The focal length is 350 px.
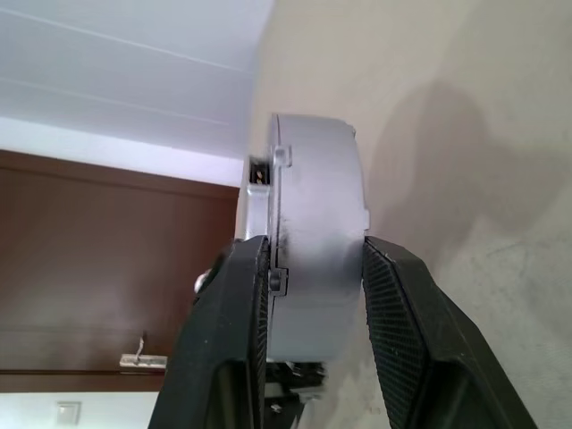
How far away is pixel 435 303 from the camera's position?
0.221 feet

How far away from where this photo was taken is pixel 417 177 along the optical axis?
0.195 metres

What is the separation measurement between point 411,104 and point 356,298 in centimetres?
15.4

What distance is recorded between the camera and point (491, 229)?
0.476 ft

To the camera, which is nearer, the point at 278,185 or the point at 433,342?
the point at 433,342

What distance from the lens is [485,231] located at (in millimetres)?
148

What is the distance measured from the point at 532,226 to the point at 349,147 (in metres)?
0.078

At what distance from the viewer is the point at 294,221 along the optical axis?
96mm

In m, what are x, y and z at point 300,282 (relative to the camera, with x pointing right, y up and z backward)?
(0.005, -0.019, -0.095)

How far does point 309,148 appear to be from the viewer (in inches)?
4.18

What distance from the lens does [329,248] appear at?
9.6 centimetres

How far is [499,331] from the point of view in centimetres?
13.5

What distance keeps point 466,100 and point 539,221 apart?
0.071 meters

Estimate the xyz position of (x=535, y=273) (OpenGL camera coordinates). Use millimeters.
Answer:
(91, -21, -125)

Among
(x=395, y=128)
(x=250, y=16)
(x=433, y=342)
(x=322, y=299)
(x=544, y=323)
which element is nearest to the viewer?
(x=433, y=342)

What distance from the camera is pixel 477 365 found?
0.059 metres

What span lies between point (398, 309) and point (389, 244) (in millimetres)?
22

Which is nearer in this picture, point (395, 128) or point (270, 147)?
point (270, 147)

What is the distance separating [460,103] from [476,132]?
2.1cm

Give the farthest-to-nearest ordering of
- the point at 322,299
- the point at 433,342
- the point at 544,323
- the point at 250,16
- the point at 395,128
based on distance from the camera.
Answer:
1. the point at 250,16
2. the point at 395,128
3. the point at 544,323
4. the point at 322,299
5. the point at 433,342

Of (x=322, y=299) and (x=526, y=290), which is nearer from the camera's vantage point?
(x=322, y=299)

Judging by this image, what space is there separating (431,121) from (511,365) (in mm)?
123

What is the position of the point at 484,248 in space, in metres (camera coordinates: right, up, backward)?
(0.085, -0.014, -0.147)
